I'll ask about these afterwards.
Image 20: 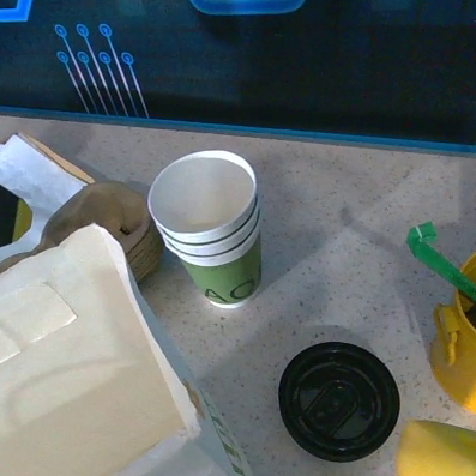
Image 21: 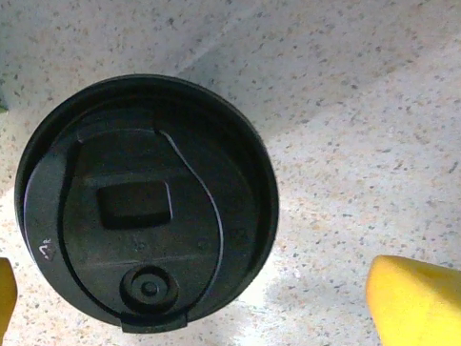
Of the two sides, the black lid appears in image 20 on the right.
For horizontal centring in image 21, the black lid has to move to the right.
